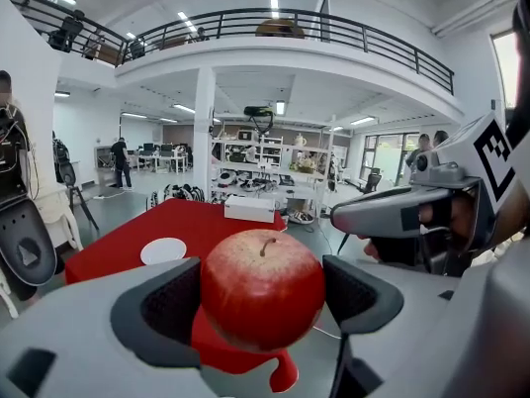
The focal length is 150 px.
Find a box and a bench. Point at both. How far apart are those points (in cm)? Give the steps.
Box: at (250, 208), depth: about 70.6 cm
Bench: at (209, 222), depth: about 67.3 cm
Gap in the image plane: about 20.6 cm
Depth gap = 70.6 - 67.3 = 3.3 cm
Straight-line distance = sqrt(gap in the image plane^2 + depth gap^2) = sqrt(20.6^2 + 3.3^2) = 20.9 cm
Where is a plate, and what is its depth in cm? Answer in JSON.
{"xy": [162, 251], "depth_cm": 42.9}
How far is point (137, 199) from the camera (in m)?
2.550
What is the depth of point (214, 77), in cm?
213.8
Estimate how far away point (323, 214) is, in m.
2.602
